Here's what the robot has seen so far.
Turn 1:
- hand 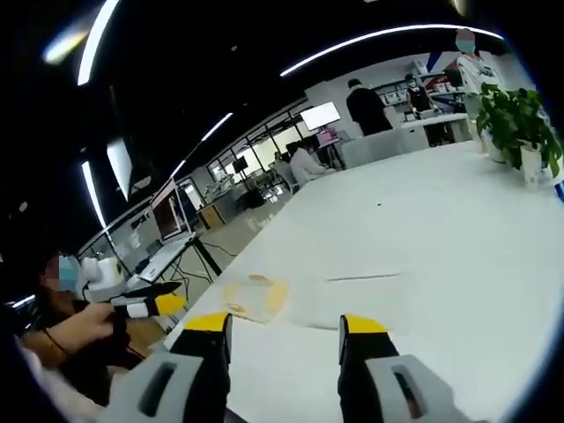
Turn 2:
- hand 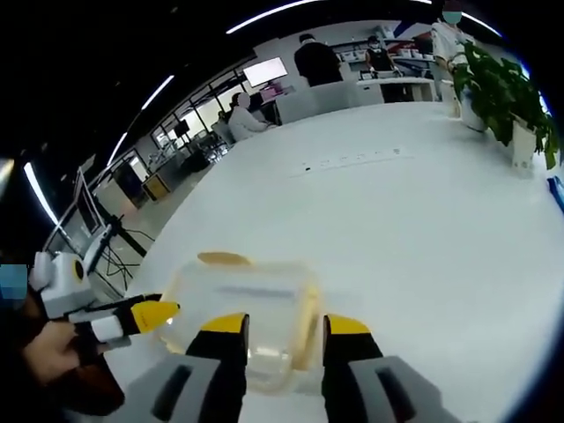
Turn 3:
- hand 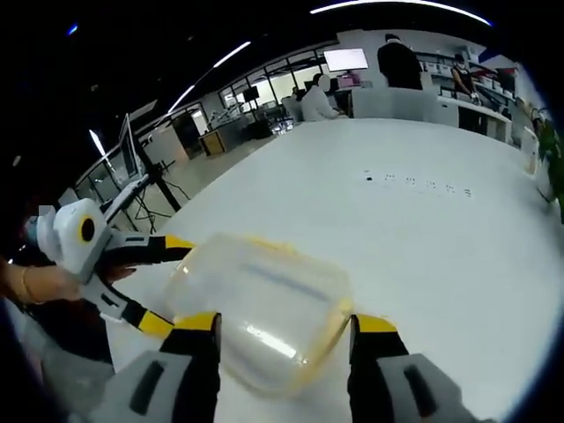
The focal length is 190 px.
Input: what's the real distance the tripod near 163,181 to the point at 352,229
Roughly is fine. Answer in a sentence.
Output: The vector from the tripod near 163,181 to the point at 352,229 has a length of 0.8 m.
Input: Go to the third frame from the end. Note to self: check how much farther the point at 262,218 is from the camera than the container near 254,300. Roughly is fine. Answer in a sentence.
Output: The range offset of the point at 262,218 beyond the container near 254,300 is 2.9 m.
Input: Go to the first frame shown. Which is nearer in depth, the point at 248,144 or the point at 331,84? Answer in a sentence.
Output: Looking at the point at 248,144 and the point at 331,84, the camera sits closer to the point at 331,84.
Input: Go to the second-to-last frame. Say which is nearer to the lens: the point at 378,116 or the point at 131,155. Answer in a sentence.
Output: Of the point at 378,116 and the point at 131,155, the camera is closer to the point at 378,116.
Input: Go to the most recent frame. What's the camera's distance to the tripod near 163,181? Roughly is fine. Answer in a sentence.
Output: Relative to the camera, the tripod near 163,181 sits at a depth of 0.7 m.
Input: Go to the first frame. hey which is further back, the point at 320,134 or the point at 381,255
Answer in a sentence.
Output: Of the pair the point at 320,134 and the point at 381,255, the one farther out is the point at 320,134.
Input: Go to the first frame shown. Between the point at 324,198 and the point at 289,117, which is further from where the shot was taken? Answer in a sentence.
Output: Between the point at 289,117 and the point at 324,198, the greater distance from the camera belongs to the point at 289,117.
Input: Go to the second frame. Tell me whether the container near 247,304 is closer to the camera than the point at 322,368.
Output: no
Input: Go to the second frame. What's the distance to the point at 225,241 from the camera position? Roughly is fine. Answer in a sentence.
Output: The point at 225,241 lies at roughly 0.3 m from the camera.
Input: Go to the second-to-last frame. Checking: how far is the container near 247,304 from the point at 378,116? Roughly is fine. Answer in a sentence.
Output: The distance of the container near 247,304 from the point at 378,116 is about 0.7 m.
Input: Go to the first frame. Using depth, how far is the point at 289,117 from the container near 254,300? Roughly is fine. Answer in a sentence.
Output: As the crow flies, the point at 289,117 to the container near 254,300 is 5.2 m.
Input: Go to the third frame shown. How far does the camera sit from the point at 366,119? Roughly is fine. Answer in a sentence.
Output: Seen from the camera, the point at 366,119 lies at a depth of 0.7 m.
